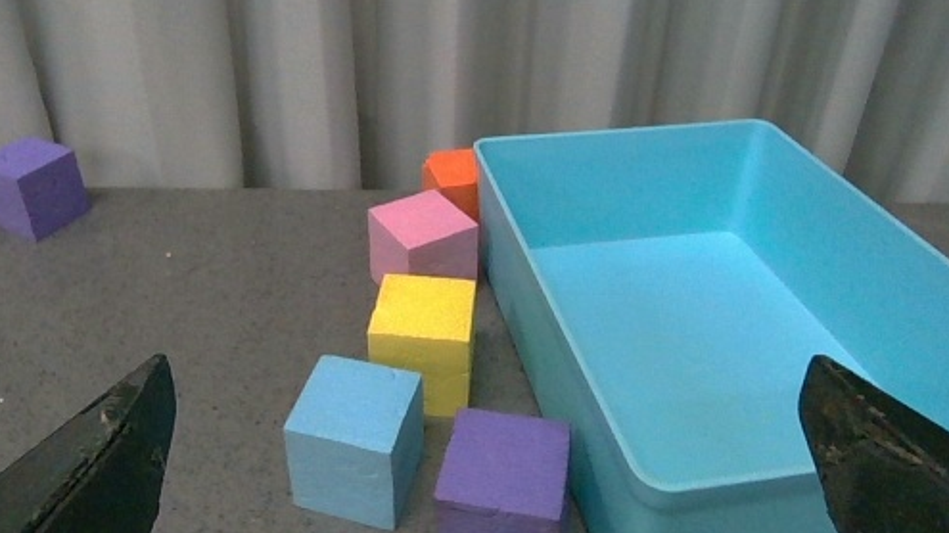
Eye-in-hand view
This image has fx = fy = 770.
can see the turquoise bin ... 1
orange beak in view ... 0
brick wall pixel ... not in this picture
